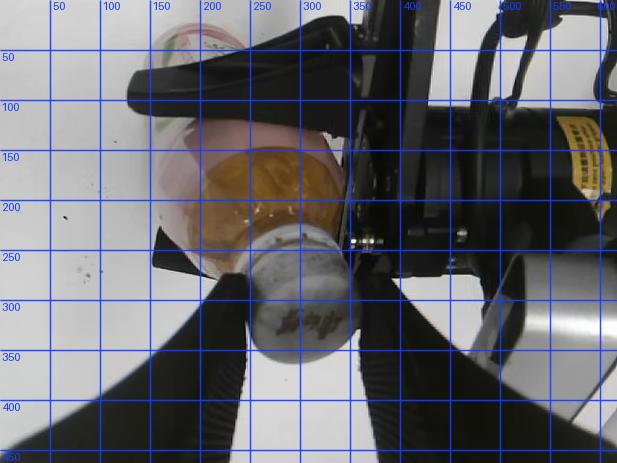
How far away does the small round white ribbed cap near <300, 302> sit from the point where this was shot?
~10.7 cm.
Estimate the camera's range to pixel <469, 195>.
~14.8 cm.
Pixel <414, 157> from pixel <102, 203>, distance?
~24.3 cm.
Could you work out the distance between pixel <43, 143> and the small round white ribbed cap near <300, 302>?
~25.3 cm.
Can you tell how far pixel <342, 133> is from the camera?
~14.4 cm.
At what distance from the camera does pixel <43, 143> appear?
~29.2 cm.
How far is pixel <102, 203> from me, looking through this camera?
~31.9 cm.
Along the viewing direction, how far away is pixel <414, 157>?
~14.7 cm.
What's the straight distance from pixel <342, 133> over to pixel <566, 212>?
~6.9 cm.
